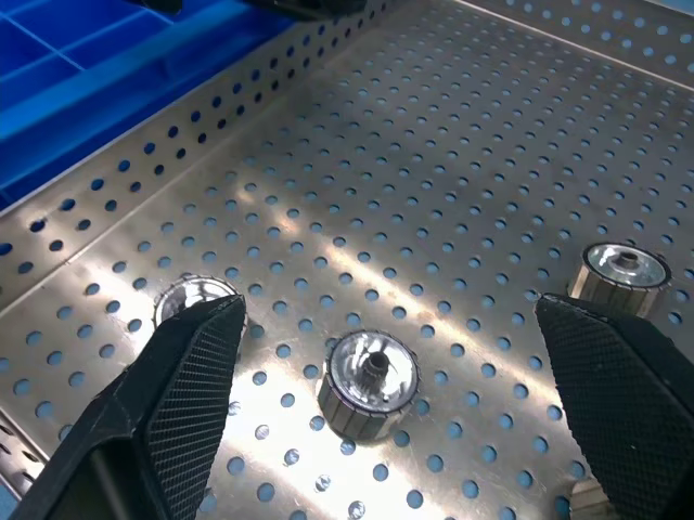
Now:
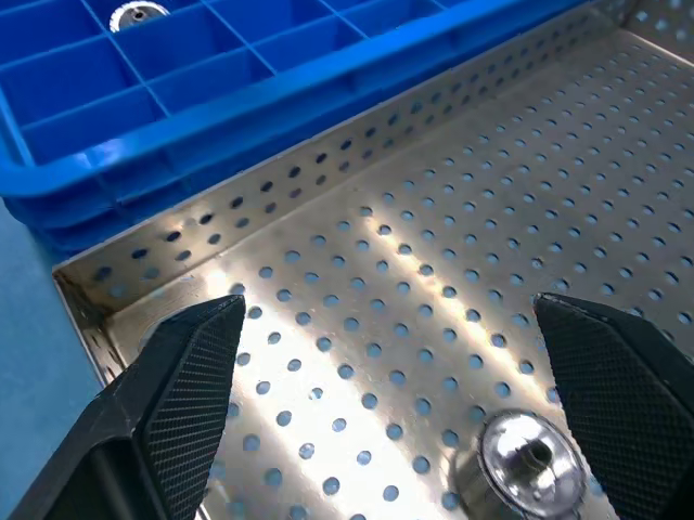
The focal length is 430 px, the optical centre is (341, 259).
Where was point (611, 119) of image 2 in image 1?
[429, 71]
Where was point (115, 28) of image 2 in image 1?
out of view
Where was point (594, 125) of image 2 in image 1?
[416, 78]
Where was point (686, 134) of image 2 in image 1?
[493, 73]
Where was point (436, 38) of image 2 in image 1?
[244, 20]
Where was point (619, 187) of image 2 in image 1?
[442, 128]
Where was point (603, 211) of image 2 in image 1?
[430, 150]
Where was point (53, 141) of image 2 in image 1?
out of view
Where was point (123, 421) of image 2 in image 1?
on the gripper
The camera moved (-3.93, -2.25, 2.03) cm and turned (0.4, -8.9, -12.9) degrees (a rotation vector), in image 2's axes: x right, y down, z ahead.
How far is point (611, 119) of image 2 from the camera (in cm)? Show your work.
In image 1: (429, 71)
Lens distortion: small
With the camera's turn undone = (429, 71) rotated by (-0.4, 8.9, 12.9) degrees = (543, 98)
Shift in x = 543 - 611 = -68 px
Pixels from centre = 543 - 341 = 202 px
Depth = (focal length * move right - pixels from centre * move ahead) / shift = (430 * (-3.93) - 202 * 2.03) / (-68) = (-1689.9 - 410.06) / (-68) = -2099.96 / (-68) = 30.9 cm
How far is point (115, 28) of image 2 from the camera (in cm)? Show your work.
In image 1: out of view, so can't triangulate
Estimated depth: about 25.3 cm
